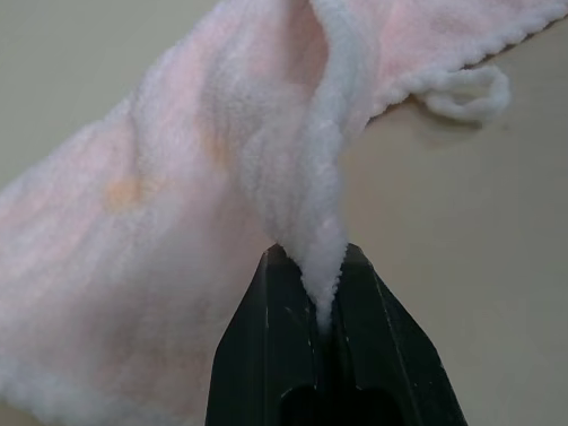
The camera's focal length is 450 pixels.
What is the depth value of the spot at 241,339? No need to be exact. 6 centimetres
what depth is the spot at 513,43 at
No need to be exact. 17 centimetres
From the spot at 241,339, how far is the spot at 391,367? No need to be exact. 2 centimetres
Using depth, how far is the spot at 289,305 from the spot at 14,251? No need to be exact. 13 centimetres
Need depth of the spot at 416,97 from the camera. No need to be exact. 17 centimetres
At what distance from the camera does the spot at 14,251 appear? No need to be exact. 15 centimetres
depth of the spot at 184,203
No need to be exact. 14 centimetres
